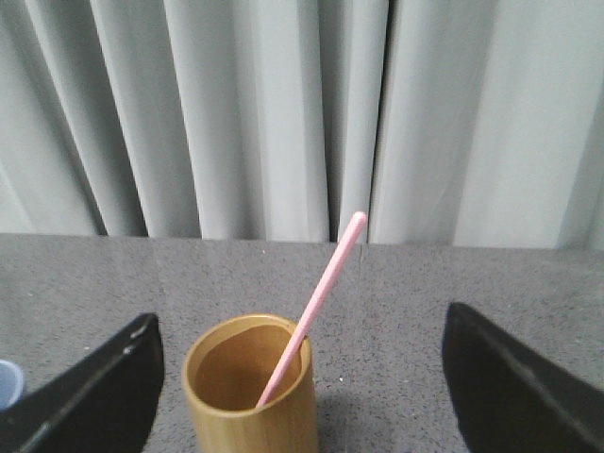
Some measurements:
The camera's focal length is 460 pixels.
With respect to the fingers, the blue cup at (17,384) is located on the left.
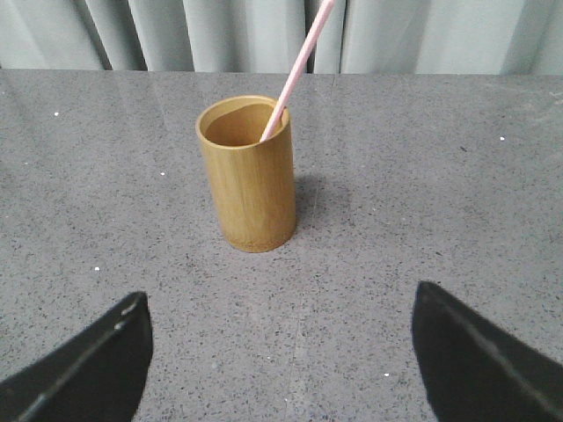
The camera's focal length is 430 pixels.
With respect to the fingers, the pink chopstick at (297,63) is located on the right.
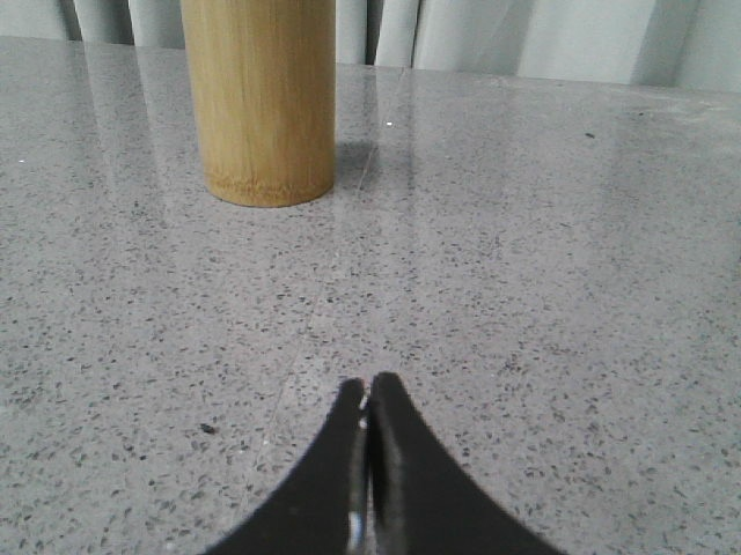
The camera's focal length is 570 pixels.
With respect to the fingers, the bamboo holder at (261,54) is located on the left.
